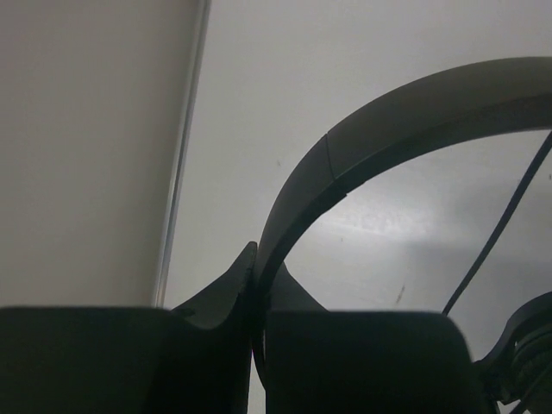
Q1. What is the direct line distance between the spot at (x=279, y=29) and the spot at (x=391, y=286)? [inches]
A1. roughly 13.1 inches

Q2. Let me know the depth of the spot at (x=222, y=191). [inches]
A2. roughly 17.7 inches

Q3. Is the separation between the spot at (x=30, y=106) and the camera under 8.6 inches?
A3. no

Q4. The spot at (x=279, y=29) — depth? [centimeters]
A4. roughly 42.3 centimeters

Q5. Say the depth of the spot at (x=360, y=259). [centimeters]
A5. roughly 35.2 centimeters

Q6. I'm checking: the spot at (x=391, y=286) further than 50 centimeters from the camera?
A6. no

